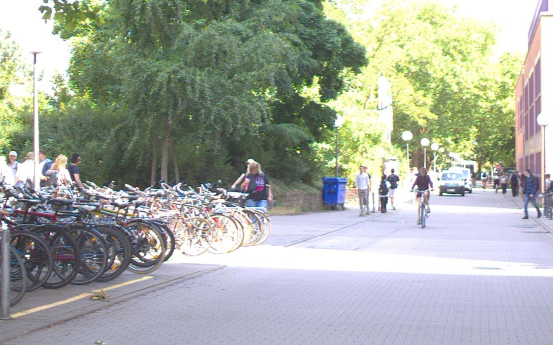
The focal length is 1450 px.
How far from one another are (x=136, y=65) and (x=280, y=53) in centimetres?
447

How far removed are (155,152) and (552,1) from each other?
3446 centimetres

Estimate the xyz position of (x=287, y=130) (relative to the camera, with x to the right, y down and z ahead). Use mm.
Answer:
(415, -1507, 52713)

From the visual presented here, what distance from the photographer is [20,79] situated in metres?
55.5

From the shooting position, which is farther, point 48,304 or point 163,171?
point 163,171

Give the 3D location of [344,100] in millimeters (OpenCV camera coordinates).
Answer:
(3237, -3430, 69387)

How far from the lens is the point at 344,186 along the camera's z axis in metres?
60.3

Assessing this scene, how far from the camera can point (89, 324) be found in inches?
525

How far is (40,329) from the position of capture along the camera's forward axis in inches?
496

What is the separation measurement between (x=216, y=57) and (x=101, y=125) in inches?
213

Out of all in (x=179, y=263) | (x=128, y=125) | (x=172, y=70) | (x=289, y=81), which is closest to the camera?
(x=179, y=263)

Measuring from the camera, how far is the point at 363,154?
7196 centimetres

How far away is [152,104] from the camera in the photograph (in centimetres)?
4315

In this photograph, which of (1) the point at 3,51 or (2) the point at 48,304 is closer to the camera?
(2) the point at 48,304

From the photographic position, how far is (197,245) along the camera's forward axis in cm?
2262

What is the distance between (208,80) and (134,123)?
4.49 m

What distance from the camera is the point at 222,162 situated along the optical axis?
50543 millimetres

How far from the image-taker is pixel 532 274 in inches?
837

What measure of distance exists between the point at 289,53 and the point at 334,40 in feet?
29.2

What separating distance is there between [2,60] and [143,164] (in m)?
12.6

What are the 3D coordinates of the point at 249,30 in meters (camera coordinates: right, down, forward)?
(-0.93, -4.93, 50.60)

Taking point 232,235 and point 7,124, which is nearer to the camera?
point 232,235

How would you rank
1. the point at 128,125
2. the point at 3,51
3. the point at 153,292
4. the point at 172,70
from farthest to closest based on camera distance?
the point at 3,51
the point at 128,125
the point at 172,70
the point at 153,292
